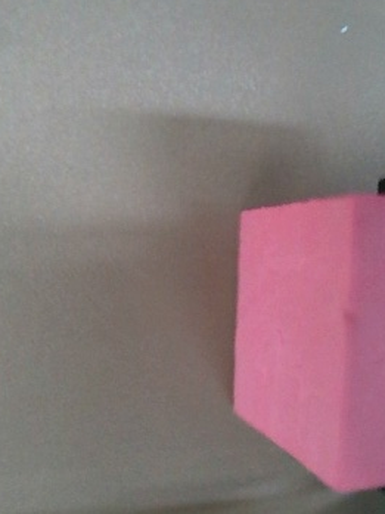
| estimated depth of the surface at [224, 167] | 0.165 m |
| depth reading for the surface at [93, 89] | 0.154 m |
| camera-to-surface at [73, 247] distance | 0.153 m |
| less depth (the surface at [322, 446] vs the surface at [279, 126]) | the surface at [322, 446] |
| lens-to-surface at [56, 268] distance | 0.152 m |
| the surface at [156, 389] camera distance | 0.160 m |
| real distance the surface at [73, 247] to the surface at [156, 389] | 0.046 m |
